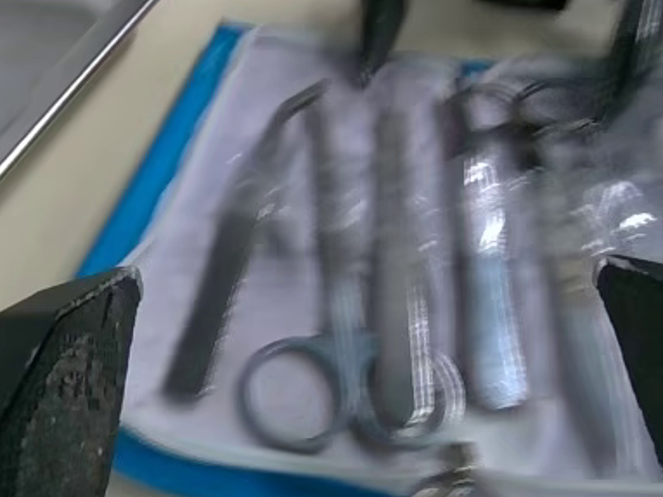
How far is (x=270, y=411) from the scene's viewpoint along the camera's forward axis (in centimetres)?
15.0

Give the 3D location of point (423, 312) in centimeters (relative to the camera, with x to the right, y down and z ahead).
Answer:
(2.2, 1.5, 16.7)

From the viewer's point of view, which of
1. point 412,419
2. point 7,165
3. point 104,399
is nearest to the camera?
point 104,399

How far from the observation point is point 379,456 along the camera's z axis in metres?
0.144

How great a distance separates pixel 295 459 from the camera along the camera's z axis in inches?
5.60

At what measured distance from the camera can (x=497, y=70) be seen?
241 millimetres

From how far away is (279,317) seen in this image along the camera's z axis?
16.6cm

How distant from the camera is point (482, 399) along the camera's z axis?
15.2 centimetres

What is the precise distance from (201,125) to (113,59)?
0.059 metres

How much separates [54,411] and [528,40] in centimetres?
23.4

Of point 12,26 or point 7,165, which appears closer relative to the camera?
point 7,165

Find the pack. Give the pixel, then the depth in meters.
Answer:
(442, 322), 0.165 meters

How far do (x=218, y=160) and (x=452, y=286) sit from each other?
0.081 metres

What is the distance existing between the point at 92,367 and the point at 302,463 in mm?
71

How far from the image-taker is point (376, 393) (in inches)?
6.00

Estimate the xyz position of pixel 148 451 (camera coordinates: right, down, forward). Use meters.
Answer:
(-0.038, 0.042, 0.143)

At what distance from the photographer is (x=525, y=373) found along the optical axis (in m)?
0.157

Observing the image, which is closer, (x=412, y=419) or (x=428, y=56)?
(x=412, y=419)
